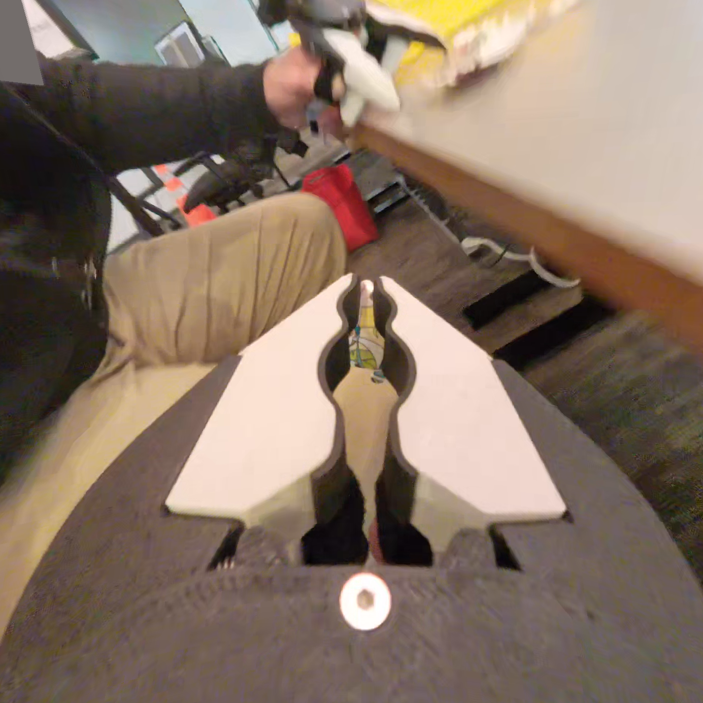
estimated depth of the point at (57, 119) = 40 centimeters
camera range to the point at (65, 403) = 32 centimeters
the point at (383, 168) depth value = 238 centimeters
